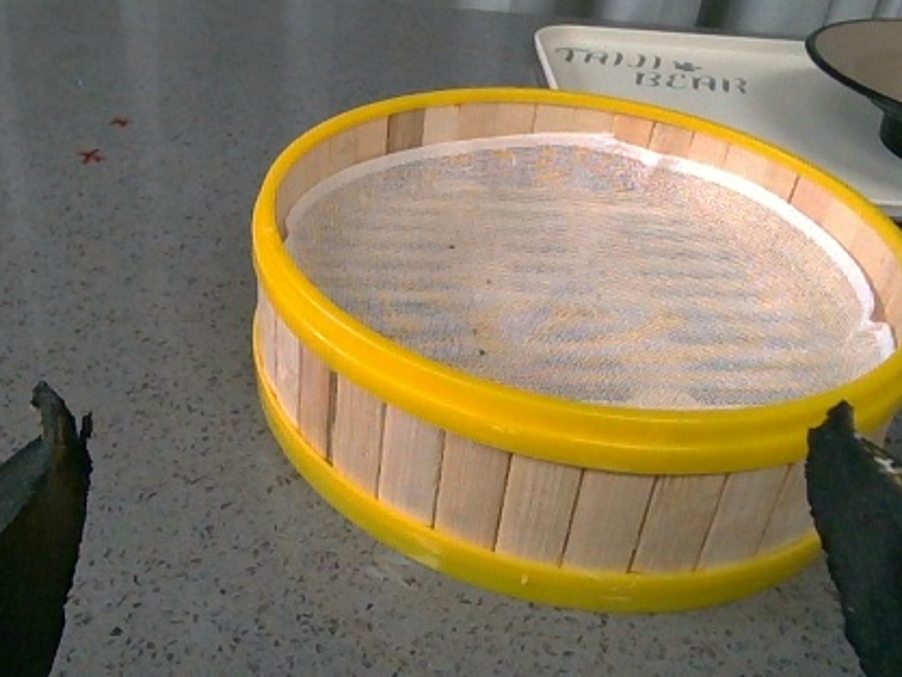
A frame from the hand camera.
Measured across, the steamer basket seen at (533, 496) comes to 176 millimetres.
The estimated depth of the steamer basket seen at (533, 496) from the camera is 217 millimetres.
